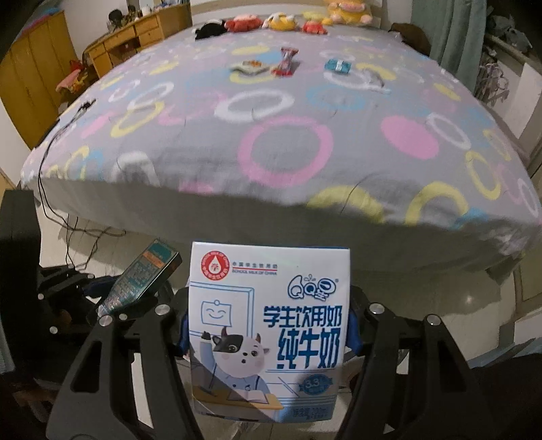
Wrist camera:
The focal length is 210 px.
Q1. Give the depth of the spot at [337, 267] relative to the camera.
a. 76 millimetres
b. 141 millimetres
A1. a

Q2. What distance is the spot at [187, 79] from the camera at?
a. 358 millimetres
b. 241 millimetres
c. 109 millimetres
d. 162 millimetres
A2. a

Q3. Is it the case that the spot at [226, 282] is closer to the camera than the spot at [316, 49]?
a. No
b. Yes
A3. b

